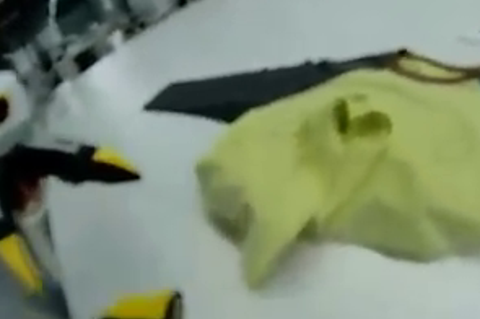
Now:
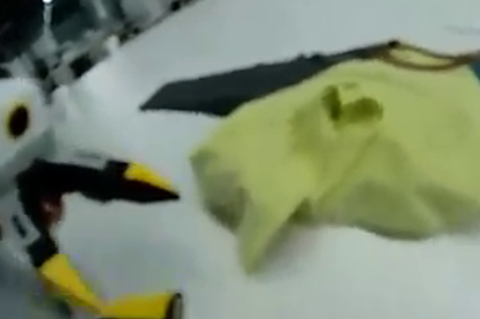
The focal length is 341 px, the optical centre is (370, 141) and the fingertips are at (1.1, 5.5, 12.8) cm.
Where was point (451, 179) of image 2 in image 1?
[461, 202]
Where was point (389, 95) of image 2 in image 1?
[399, 109]
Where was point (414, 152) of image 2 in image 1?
[423, 170]
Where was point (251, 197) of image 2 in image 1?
[256, 214]
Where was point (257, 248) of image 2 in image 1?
[263, 264]
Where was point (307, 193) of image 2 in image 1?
[314, 211]
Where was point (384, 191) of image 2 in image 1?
[393, 212]
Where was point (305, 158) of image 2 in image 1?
[312, 172]
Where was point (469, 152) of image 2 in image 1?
[478, 168]
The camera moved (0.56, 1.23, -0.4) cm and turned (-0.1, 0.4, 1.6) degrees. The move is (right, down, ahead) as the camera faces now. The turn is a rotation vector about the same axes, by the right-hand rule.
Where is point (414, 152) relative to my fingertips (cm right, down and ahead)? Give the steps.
Same point in image 1: (423, 170)
Lens distortion: small
Corrected for the turn = (423, 170) rotated by (0.1, -0.4, -1.6) degrees = (421, 168)
Disparity in y = 168 − 152 = 16 px
Pixels from centre = 168 − 141 = 27 px
Depth = (focal length × move down − pixels from centre × move ahead) ÷ disparity = (341 × 1.23 − 27 × (-0.4)) ÷ 16 = (419.43 − (-10.8)) ÷ 16 = 430.23 ÷ 16 = 26.9 cm
Right of the camera = (x − centre x) × depth ÷ focal length = (414 − 370) × 26.9 ÷ 341 = 3.5 cm
Down from the camera = (y − centre y) × depth ÷ focal length = (152 − 141) × 26.9 ÷ 341 = 0.9 cm
From the fingertips = (right, down, depth) − fingertips = (3.5, 0.9, 26.9) − (1.1, 5.5, 12.8) = (2.4, -4.6, 14.1) cm
Would the fingertips close on that exact spot? no
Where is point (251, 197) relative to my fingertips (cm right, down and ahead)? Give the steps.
Same point in image 1: (256, 214)
Lens distortion: small
Corrected for the turn = (256, 214) rotated by (0.1, -0.4, -1.6) degrees = (255, 217)
Disparity in y = 217 − 197 = 20 px
Pixels from centre = 217 − 141 = 76 px
Depth = (focal length × move down − pixels from centre × move ahead) ÷ disparity = (341 × 1.23 − 76 × (-0.4)) ÷ 20 = (419.43 − (-30.4)) ÷ 20 = 449.83 ÷ 20 = 22.5 cm
Right of the camera ≈ -8.2 cm
Down from the camera ≈ 3.9 cm
From the fingertips = (right, down, depth) − fingertips = (-8.2, 3.9, 22.5) − (1.1, 5.5, 12.8) = (-9.3, -1.6, 9.7) cm
Would the fingertips close on that exact spot? no
